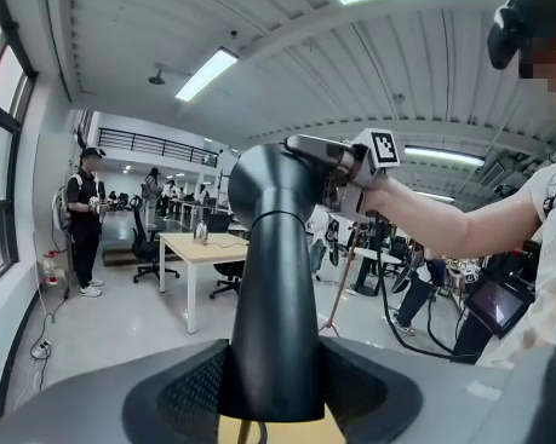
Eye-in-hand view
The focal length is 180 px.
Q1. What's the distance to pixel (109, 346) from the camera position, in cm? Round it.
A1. Around 92 cm

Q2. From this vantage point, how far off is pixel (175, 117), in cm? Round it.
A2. Around 315 cm

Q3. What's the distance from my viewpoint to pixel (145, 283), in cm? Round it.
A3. Around 203 cm

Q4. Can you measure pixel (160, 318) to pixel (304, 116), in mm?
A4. Around 3604 mm

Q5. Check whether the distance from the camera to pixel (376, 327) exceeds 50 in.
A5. Yep

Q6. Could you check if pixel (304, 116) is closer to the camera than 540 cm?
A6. Yep

